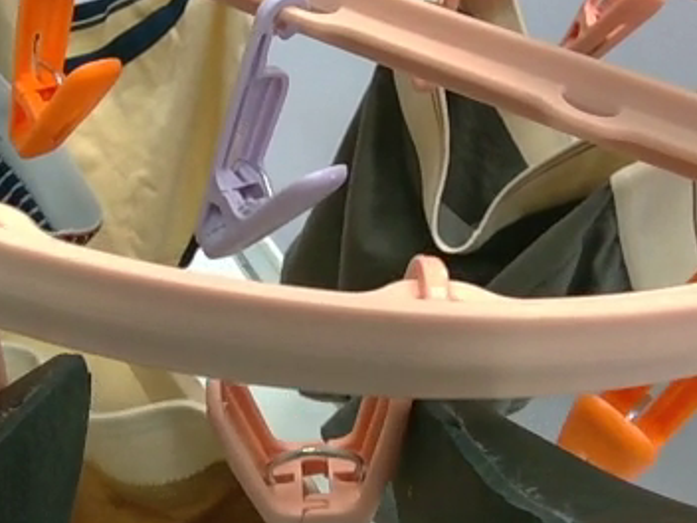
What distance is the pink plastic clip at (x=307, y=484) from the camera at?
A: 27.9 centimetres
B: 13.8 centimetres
B
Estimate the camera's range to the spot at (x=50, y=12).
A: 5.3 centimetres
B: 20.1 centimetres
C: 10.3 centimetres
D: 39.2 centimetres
B
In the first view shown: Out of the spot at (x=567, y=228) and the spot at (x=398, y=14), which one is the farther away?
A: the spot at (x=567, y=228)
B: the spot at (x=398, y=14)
A
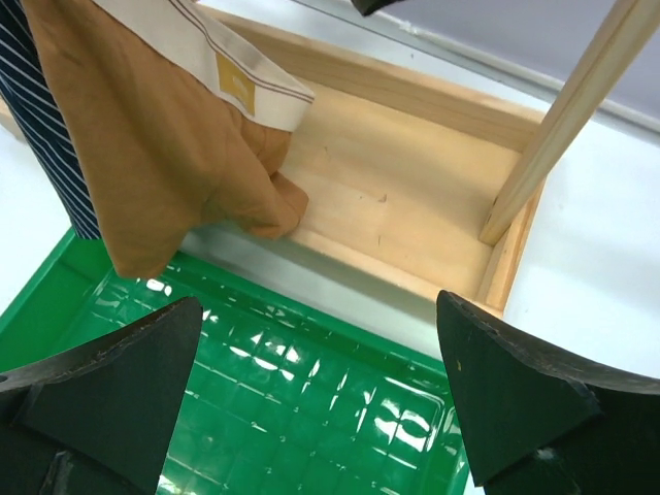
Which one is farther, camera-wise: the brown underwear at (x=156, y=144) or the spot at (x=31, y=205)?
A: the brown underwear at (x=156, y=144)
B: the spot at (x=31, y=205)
B
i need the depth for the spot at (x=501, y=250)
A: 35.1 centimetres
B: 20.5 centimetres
A
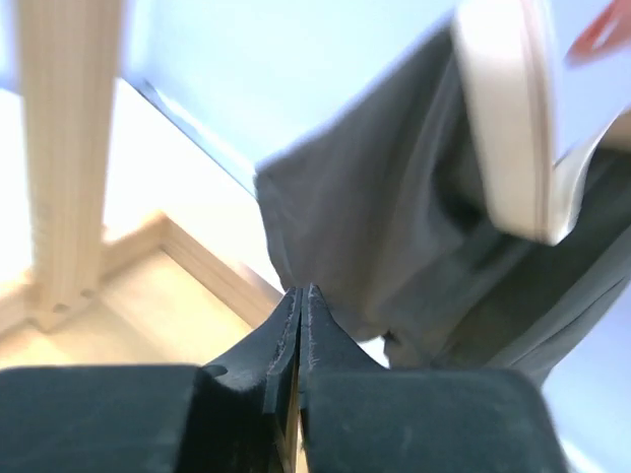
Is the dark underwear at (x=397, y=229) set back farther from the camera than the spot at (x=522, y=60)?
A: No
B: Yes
B
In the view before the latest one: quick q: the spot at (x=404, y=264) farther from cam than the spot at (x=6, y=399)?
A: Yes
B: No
A
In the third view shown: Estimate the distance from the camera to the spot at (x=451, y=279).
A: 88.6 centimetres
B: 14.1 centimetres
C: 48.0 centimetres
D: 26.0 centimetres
D
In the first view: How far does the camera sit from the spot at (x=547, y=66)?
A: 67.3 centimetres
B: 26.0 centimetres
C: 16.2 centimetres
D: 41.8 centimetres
C
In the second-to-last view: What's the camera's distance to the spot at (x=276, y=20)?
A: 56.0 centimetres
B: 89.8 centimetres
A
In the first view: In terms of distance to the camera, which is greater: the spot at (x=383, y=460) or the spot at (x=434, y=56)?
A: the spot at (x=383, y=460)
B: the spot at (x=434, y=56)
B
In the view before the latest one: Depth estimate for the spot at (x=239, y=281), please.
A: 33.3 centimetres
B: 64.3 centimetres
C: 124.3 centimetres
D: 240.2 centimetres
A
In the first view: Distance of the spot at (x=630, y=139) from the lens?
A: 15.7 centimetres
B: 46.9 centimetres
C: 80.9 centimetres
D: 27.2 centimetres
A
